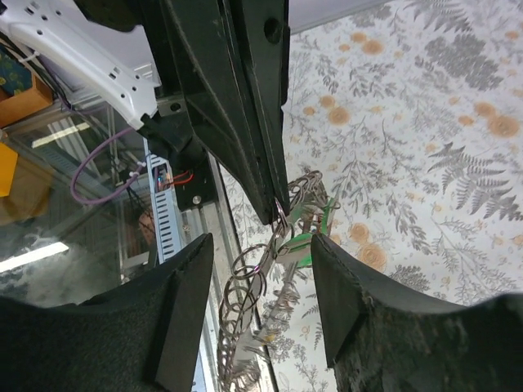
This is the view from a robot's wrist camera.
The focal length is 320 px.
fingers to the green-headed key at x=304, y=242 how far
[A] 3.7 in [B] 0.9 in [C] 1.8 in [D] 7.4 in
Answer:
B
